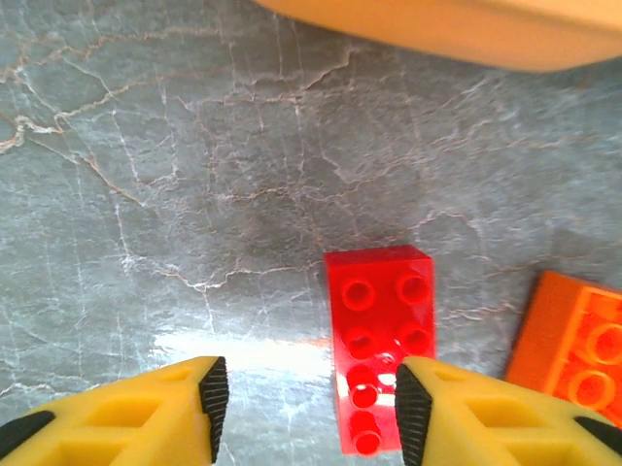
Were the small orange brick at (578, 340) and the red brick at (379, 349) swapped, would the camera then see the red brick at (379, 349) to the right or left of the small orange brick at (578, 340)?
Answer: right
Does hugging the right side of the frame give less or more clearance from the small orange brick at (578, 340) than hugging the left side?
Answer: less
